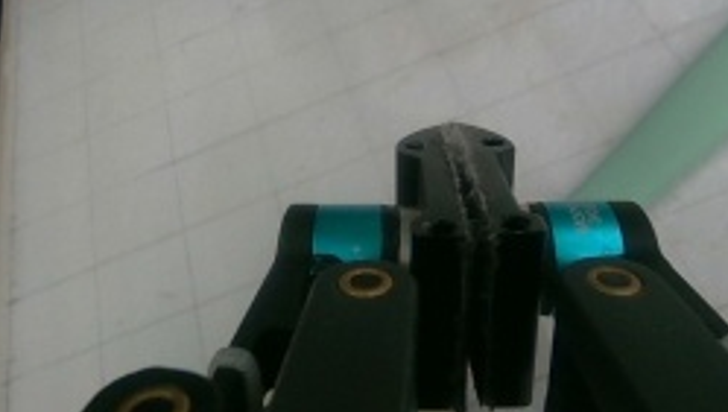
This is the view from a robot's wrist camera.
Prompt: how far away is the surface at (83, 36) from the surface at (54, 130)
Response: roughly 1.3 inches

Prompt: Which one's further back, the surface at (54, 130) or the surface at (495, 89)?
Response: the surface at (54, 130)

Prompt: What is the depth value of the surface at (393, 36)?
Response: roughly 6.4 inches

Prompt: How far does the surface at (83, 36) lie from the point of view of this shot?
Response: roughly 7.7 inches

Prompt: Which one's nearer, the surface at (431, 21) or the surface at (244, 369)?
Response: the surface at (244, 369)

